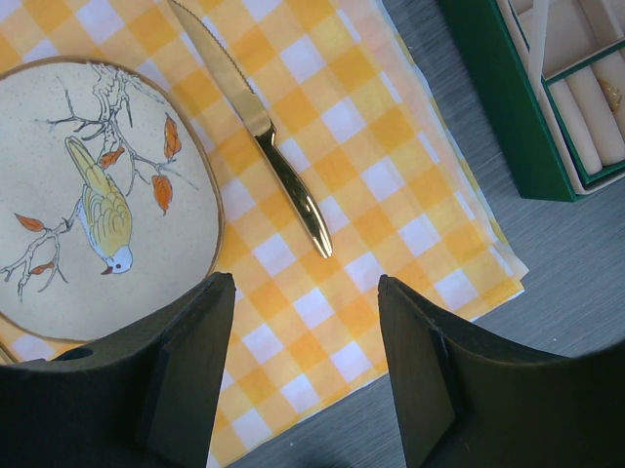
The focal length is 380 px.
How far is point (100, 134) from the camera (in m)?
0.27
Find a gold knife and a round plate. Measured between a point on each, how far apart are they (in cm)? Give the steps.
Gold knife: pixel (222, 67), depth ≈ 27.5 cm
Round plate: pixel (111, 218), depth ≈ 28.1 cm
Offset across the image ≈ 13.7 cm
Depth offset = 28.1 - 27.5 = 0.6 cm
Straight-line distance = √(offset across the image² + depth offset²) = √(13.7² + 0.6²) = 13.7 cm
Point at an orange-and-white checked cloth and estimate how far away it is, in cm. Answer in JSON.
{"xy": [363, 134], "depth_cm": 28.3}
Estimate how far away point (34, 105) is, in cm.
26.3
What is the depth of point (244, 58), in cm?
27.3
